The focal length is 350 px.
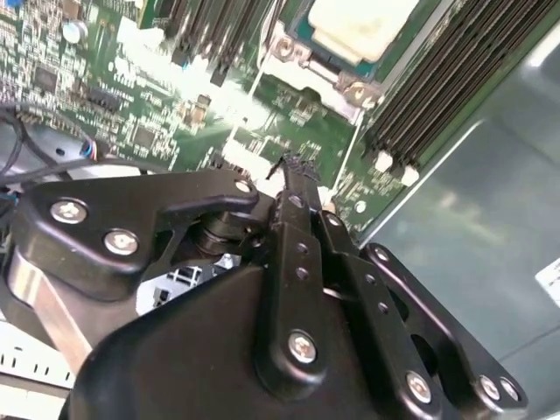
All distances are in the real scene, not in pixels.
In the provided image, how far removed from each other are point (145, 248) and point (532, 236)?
0.261m

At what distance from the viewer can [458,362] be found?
9.0 cm

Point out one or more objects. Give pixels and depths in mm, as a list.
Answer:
- silver cpu cover (317,72): 182 mm

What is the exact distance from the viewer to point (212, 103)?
19.8 centimetres

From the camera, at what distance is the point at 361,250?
0.123 metres

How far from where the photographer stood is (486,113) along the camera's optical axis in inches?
7.59

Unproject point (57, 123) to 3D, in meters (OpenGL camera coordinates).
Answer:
(-0.132, 0.051, -0.205)

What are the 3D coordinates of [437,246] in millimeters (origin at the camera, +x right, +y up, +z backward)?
(111, -27, -243)

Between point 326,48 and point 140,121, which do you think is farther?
point 140,121

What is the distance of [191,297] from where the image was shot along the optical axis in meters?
0.070

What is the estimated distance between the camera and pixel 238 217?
108 mm

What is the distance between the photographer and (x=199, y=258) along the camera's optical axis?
10.6 cm

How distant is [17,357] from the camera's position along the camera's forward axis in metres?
0.204

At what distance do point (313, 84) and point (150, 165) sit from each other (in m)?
0.109

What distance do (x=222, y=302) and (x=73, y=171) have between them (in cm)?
21.4

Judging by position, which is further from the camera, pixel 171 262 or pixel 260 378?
pixel 171 262

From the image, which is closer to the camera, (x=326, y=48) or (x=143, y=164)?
(x=326, y=48)

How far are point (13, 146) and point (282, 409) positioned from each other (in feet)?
0.774
